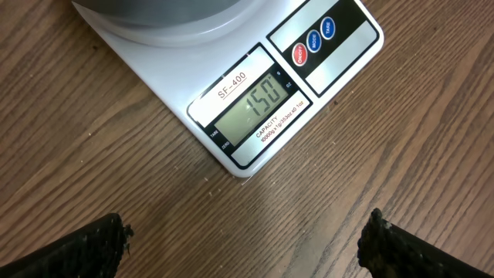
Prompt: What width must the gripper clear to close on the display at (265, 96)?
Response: 0.020m

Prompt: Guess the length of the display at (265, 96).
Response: 0.051m

